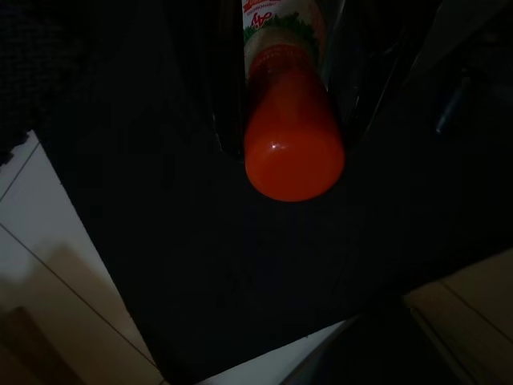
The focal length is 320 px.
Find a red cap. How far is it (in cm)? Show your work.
Position in the image: (292, 142)
Opposite edges: (247, 127), (337, 127)
Apparent span = 337 - 247 = 90 px
True span ≈ 2.1 cm
Distance = focal length × true span / apparent span = 320 × 2.1 / 90 = 7.5 cm
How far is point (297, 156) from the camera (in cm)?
7.2
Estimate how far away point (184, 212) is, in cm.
69.2
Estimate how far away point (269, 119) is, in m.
0.074
